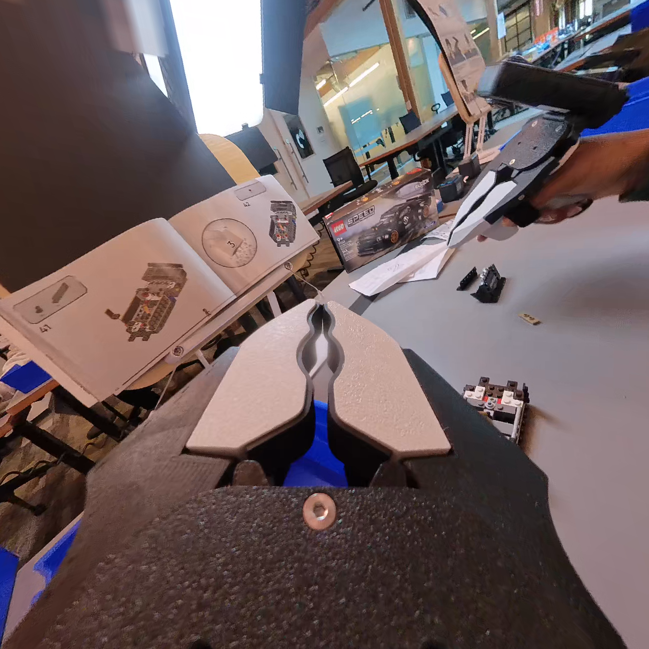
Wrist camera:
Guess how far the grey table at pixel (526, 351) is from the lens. 29.8 cm
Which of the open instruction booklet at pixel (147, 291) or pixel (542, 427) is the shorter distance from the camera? pixel (542, 427)
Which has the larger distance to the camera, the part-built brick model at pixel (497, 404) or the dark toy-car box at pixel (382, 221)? the dark toy-car box
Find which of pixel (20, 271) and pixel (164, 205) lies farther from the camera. pixel (164, 205)
